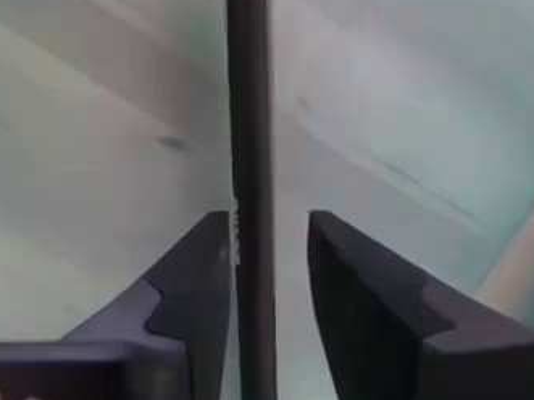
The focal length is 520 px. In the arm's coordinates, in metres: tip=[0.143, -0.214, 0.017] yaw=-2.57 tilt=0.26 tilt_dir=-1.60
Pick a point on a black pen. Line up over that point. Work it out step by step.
Black pen: at (247, 94)
Where the gripper would land: (254, 203)
Error right in the picture ~ -0.002 m
Error up in the picture ~ 0.028 m
Picture right, in the arm's axes = (cos(yaw), sin(yaw)) = (cos(-2.57), sin(-2.57)) = (-0.841, -0.541)
Picture up, in the arm's axes = (-sin(yaw), cos(yaw)) = (0.541, -0.841)
Move = error right * picture right + error up * picture up = -0.002 * (-0.841, -0.541) + 0.028 * (0.541, -0.841) = (0.017, -0.022) m
Target = tip + move = (0.143, -0.214) + (0.017, -0.022) = (0.160, -0.236) m
Distance to move = sqrt(0.017**2 + (-0.022)**2) = 0.028 m
Lined up before moving (within 0.02 m)? 0.028 >= 0.02, so no
